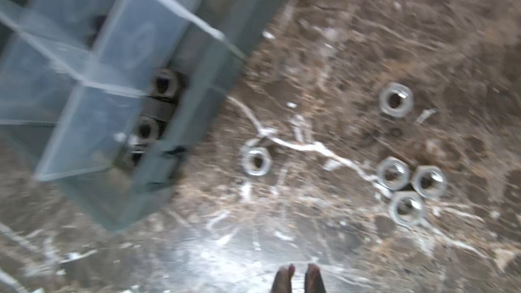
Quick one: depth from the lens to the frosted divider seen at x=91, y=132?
18.4 centimeters
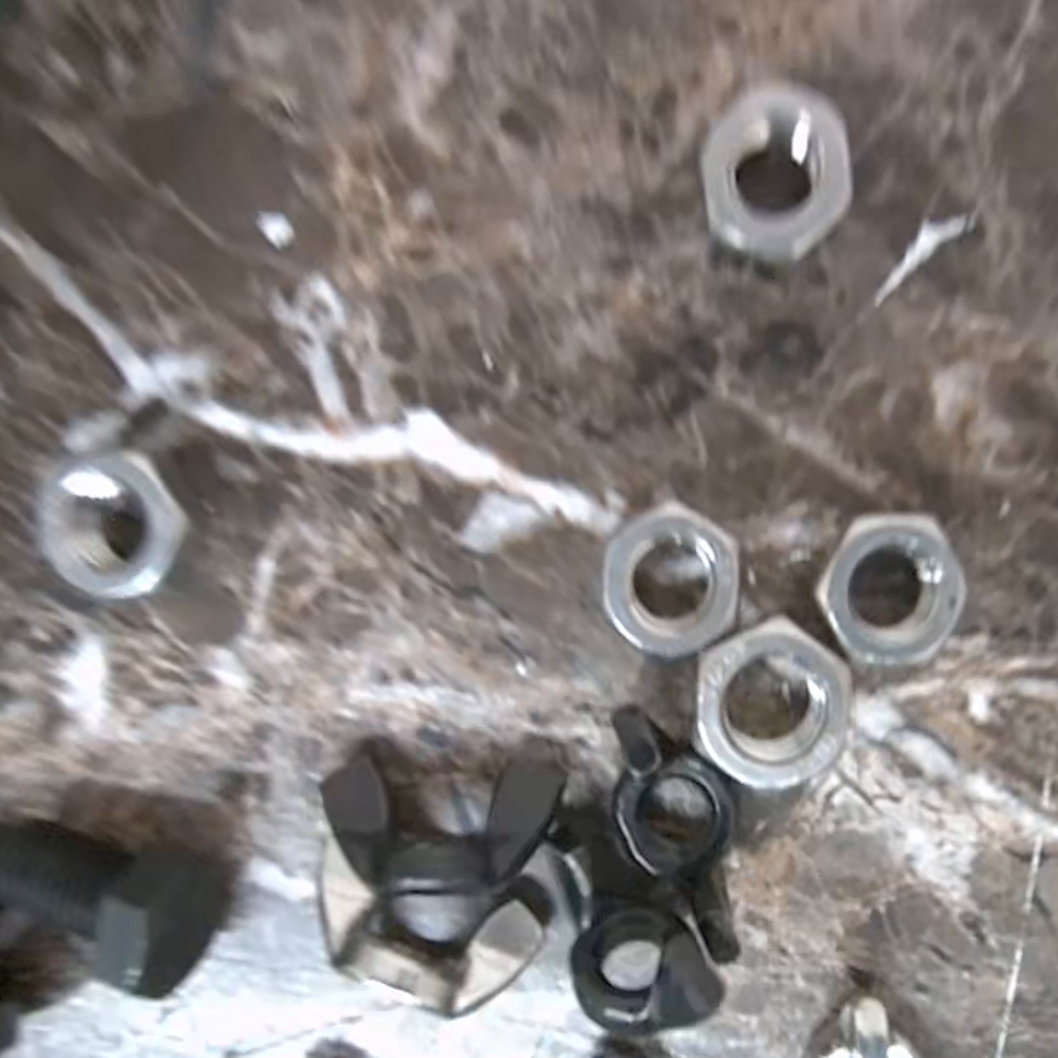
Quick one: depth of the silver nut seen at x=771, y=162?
15.1 centimeters
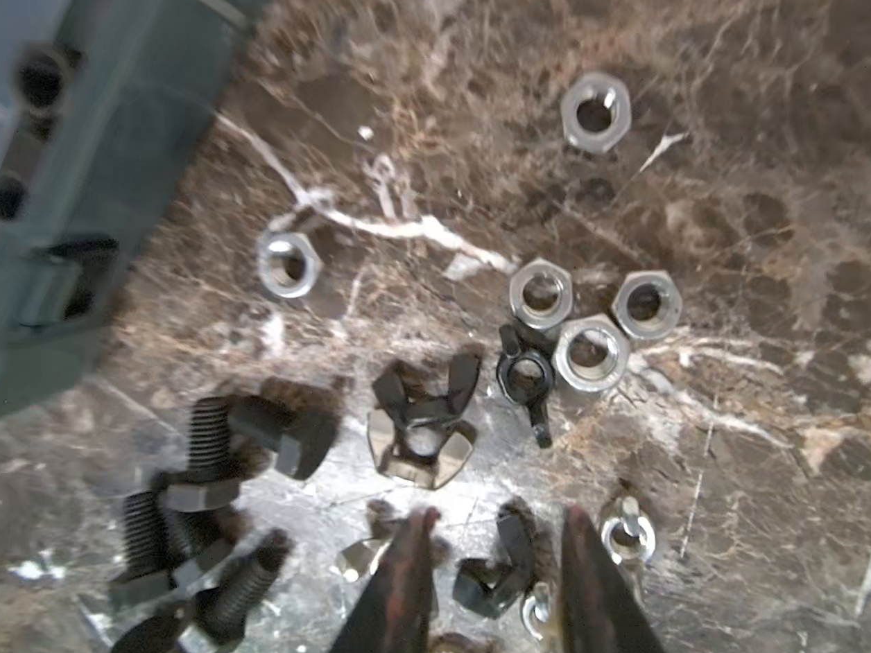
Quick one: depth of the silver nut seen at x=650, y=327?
15.3 centimeters
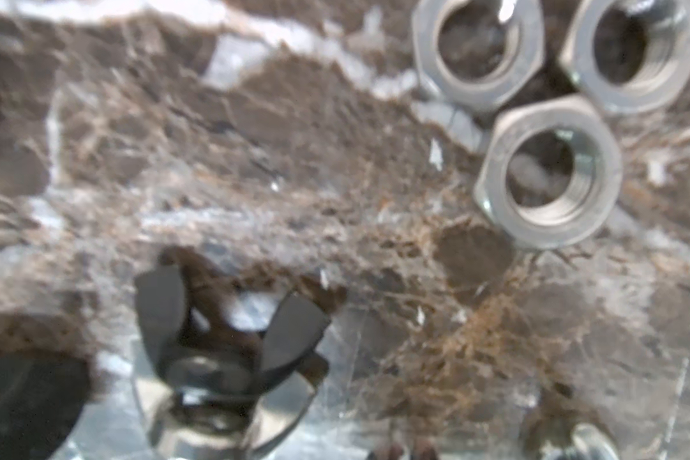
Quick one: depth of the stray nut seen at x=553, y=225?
7.6 centimeters
